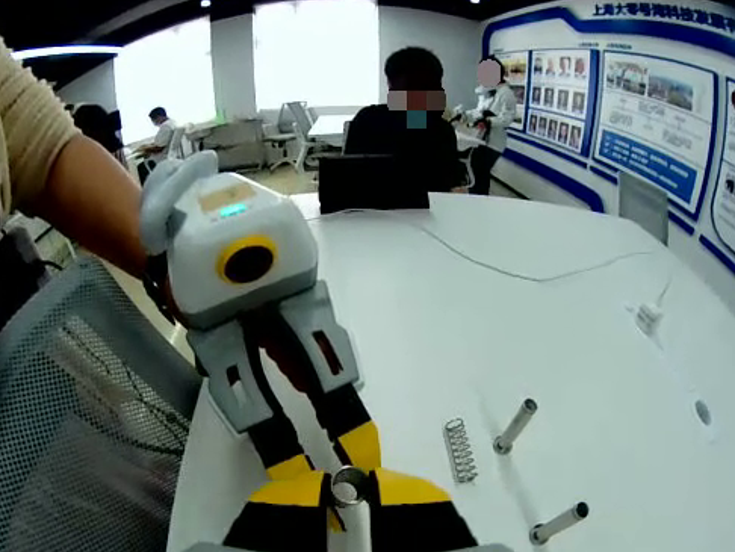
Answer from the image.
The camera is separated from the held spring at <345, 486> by 0.106 meters.
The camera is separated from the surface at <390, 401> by 0.257 meters.
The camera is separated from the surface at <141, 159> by 3.073 meters.
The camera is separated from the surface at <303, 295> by 0.179 meters.
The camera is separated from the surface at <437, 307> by 0.372 meters.
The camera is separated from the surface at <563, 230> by 0.633 meters.
